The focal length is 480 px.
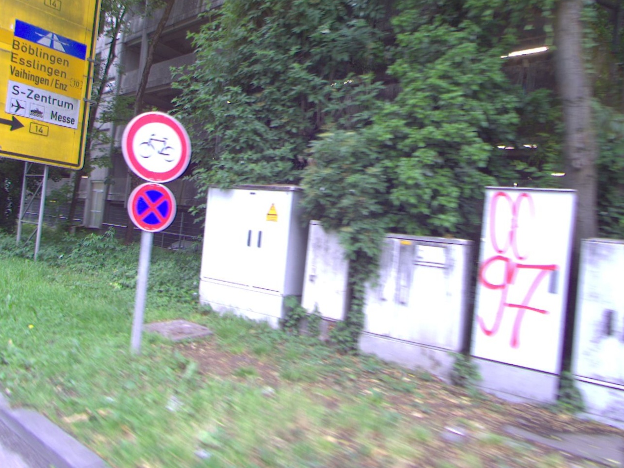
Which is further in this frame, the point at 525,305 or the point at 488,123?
the point at 488,123

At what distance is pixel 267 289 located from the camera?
247 inches

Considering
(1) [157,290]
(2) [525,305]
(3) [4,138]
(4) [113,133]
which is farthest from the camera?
(4) [113,133]

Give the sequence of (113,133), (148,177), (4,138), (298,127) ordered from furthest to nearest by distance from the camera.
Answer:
1. (113,133)
2. (4,138)
3. (298,127)
4. (148,177)

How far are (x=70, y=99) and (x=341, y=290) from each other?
26.9 ft

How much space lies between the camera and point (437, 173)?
5823mm

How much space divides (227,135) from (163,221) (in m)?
3.31

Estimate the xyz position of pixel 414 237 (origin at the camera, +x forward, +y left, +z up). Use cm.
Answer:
(514, -110, -4)

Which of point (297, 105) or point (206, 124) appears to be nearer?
point (297, 105)

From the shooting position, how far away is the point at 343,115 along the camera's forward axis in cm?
626

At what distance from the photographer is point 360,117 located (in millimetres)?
5736

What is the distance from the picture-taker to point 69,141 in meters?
10.6

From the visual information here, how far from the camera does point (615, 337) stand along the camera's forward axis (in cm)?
417

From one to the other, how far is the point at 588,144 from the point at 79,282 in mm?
7102

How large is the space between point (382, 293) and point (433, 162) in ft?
4.82

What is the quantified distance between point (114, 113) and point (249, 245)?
18.6 metres

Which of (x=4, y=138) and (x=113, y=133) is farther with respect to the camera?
(x=113, y=133)

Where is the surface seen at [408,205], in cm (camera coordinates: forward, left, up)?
(510, -103, 28)

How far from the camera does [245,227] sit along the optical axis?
21.4ft

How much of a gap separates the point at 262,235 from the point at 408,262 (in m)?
2.05

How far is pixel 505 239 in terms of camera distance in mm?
4717

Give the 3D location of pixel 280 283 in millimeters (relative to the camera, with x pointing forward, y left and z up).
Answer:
(6149, 396, -609)

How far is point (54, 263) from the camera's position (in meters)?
10.0
